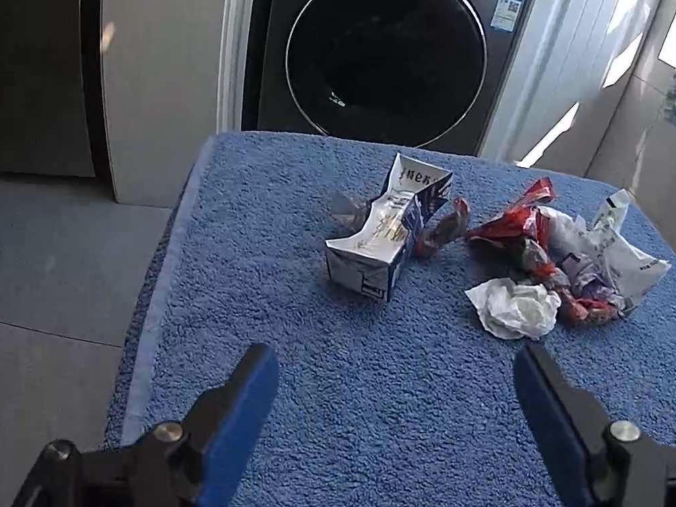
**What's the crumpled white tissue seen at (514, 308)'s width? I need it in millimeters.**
Around 45 mm, I'd say.

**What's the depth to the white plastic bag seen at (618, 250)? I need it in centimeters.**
It's roughly 33.1 cm from the lens.

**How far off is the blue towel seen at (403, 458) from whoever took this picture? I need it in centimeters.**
The blue towel seen at (403, 458) sits about 21.3 cm away.

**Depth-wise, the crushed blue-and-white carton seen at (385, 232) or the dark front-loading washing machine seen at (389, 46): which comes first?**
The crushed blue-and-white carton, I think.

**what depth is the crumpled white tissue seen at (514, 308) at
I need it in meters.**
Estimated at 0.299 m.

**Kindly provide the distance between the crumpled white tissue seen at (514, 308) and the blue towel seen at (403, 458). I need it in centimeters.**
It comes to 14.1 cm.

